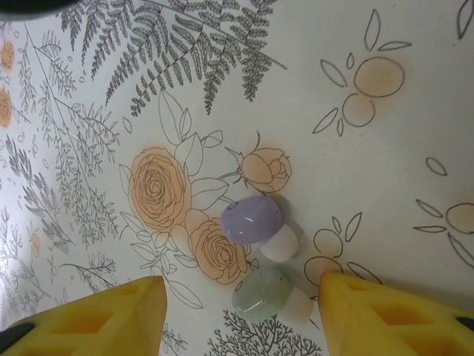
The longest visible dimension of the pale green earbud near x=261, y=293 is 2.6 cm.
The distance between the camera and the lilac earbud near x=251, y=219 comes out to 9.2 cm.
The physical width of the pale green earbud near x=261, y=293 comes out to 1.6 cm.
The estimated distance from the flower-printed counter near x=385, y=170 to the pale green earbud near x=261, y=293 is 5.4 cm.
